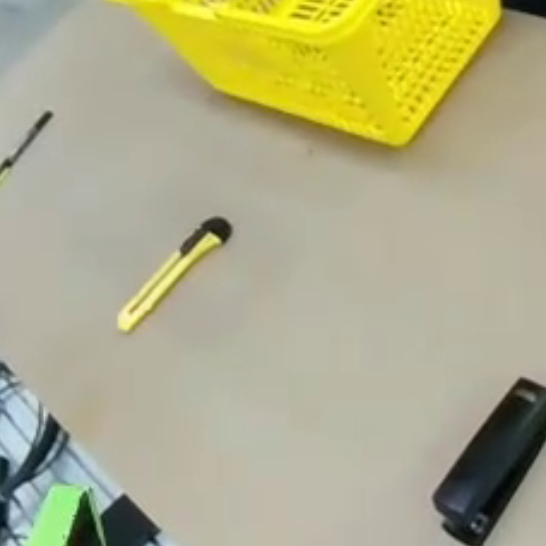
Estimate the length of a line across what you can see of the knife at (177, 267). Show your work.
Actual size ≈ 14.6 cm
Endpoints: (118, 327), (225, 220)
Size in the image = √((225 − 118)² + (327 − 220)²) = 151 px
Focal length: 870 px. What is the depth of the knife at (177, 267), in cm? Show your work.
Depth = focal length × actual size ÷ size in the image = 870 × 14.6 ÷ 151 = 84.1 cm
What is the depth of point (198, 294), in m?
0.81
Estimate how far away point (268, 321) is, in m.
0.76
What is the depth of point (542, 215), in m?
0.70
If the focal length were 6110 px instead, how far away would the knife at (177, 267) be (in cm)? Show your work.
Depth = focal length × actual size ÷ size in the image = 6110 × 14.6 ÷ 151 = 590.8 cm
